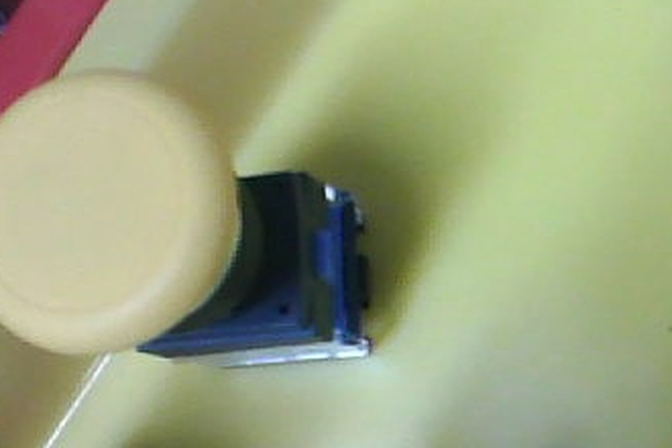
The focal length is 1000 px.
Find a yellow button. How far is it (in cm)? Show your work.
Location: (100, 204)
Endpoints: (24, 98), (166, 329)
Apparent size = √((166 − 24)² + (329 − 98)²) = 271 px
Actual size ≈ 3.7 cm
Depth = focal length × actual size / apparent size = 1000 × 3.7 / 271 = 13.7 cm
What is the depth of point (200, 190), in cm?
13.1
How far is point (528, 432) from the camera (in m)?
0.193
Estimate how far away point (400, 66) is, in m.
0.210
